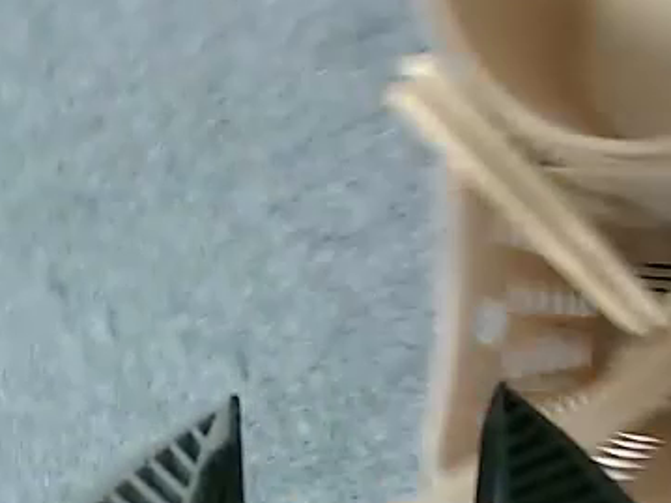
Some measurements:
How far apart, point to point, are the point at x=174, y=236 and the point at x=70, y=230, in millimeters? Reply in plain English. About 69 mm.
Tell me how far it is between the point at x=199, y=150 and the point at x=58, y=247. Answer in millimeters. Reply in plain English. That's roughly 102 mm.
I'd like the distance from the camera to the point at x=58, y=247. Answer in millimeters. Reply in plain English. I'd say 456 mm.
What is the distance between the camera and the point at x=70, y=230, in millimeters? Reply in plain English. 454 mm from the camera.
How far apart, point to point, are the point at x=399, y=294 and the point at x=365, y=17, in millimeters? Reply in plain English. Approximately 124 mm.
Is the point at x=399, y=294 less than 730 mm away from where the picture was taken? Return a boolean. True
Estimate the camera's range to the point at x=165, y=324. Answer in millimeters. Reply in plain English. The depth is 421 mm.
